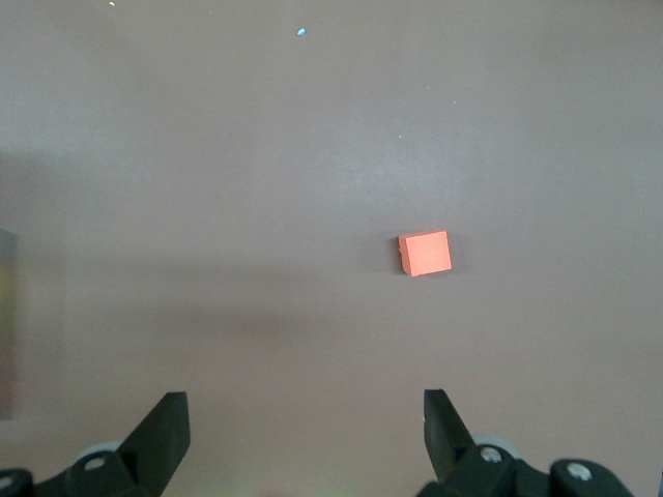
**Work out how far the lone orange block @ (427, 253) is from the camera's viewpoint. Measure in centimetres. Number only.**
59.8

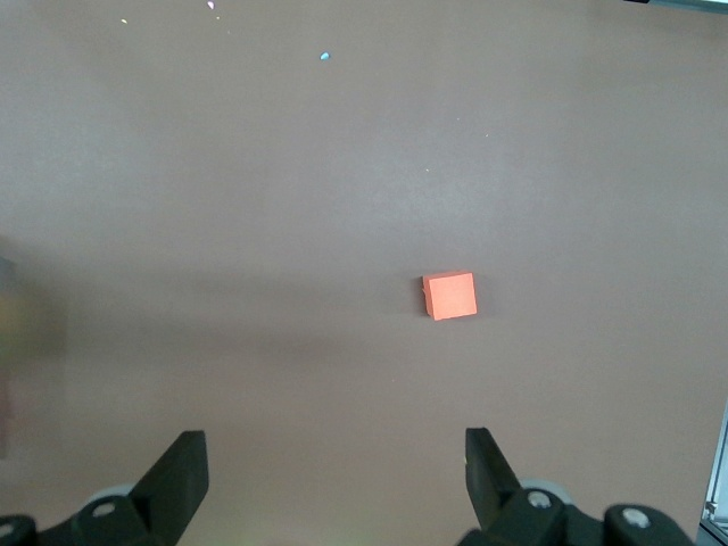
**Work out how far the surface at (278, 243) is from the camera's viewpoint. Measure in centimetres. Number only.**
66.6

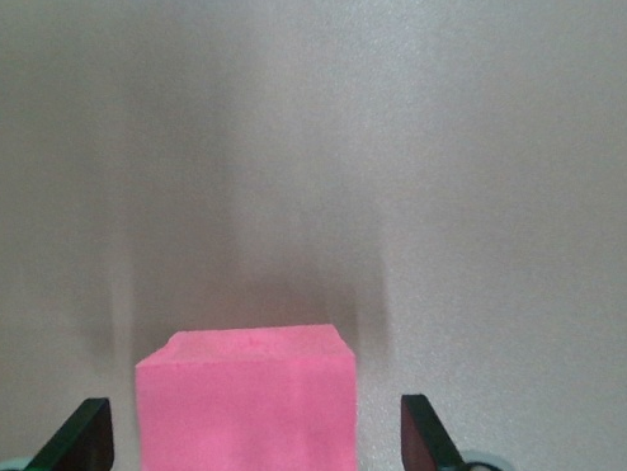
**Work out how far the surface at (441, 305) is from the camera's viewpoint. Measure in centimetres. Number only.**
19.4

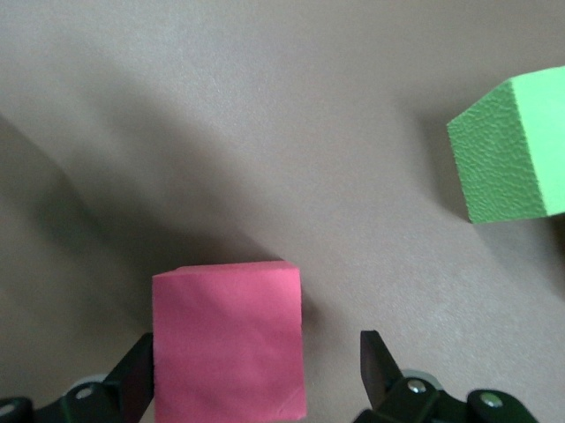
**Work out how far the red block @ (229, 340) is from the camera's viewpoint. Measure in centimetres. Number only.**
13.4

